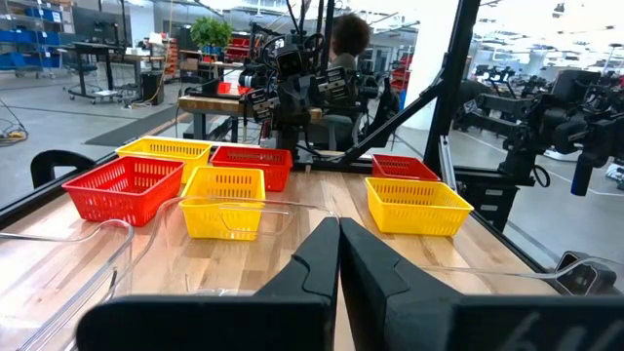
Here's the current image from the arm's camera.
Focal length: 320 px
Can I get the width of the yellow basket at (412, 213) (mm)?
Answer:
162 mm
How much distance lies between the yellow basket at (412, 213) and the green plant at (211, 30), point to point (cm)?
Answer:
168.7 cm
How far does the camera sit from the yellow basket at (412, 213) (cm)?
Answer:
50.0 cm
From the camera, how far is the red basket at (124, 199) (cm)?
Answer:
42.8 cm
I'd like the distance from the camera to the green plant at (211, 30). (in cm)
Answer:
174.5 cm
